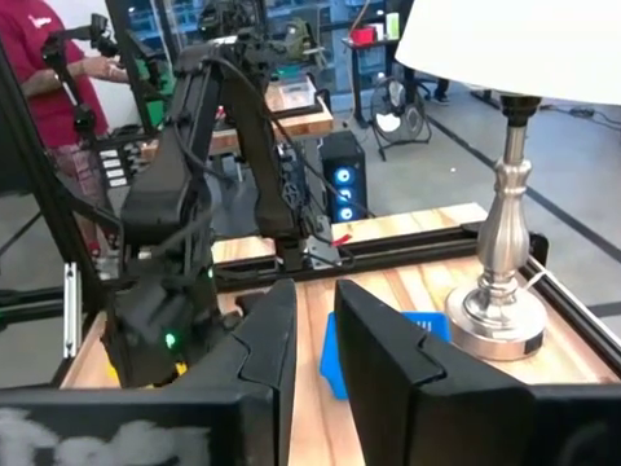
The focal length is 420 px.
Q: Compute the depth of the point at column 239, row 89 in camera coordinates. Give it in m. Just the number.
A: 0.52
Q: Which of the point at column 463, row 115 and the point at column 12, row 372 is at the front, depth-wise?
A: point at column 12, row 372
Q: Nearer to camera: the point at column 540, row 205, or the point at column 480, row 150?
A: point at column 540, row 205
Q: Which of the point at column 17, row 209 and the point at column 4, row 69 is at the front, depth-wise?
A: point at column 4, row 69
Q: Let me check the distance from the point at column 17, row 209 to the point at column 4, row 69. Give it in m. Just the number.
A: 3.72
